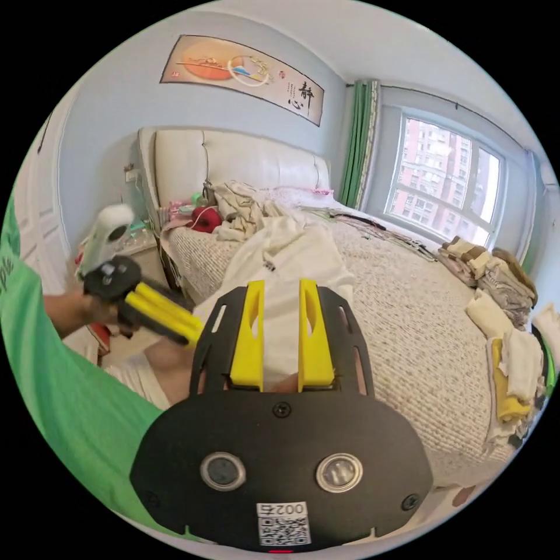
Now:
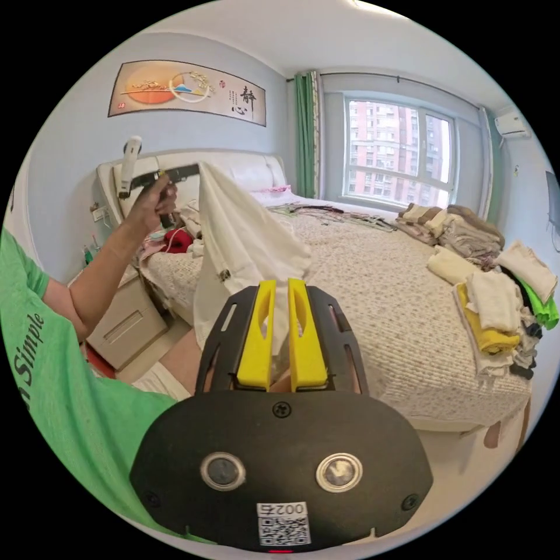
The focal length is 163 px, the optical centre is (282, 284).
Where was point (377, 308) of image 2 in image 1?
[416, 351]
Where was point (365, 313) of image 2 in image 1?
[403, 355]
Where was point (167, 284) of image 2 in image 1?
[183, 262]
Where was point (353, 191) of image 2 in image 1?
[393, 210]
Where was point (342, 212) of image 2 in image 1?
[384, 229]
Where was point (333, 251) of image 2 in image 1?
[374, 269]
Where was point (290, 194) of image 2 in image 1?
[331, 199]
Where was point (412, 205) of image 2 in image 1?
[458, 238]
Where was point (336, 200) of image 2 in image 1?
[377, 216]
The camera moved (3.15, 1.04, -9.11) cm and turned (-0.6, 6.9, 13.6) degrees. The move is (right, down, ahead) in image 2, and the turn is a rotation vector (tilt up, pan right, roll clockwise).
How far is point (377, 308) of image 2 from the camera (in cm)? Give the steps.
Match in image 1: (416, 351)
Lens distortion: too large to triangulate
Depth by eye ≈ 40.4 cm
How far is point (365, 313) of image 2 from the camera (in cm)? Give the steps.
Match in image 1: (403, 355)
Lens distortion: too large to triangulate
Depth by eye ≈ 39.2 cm
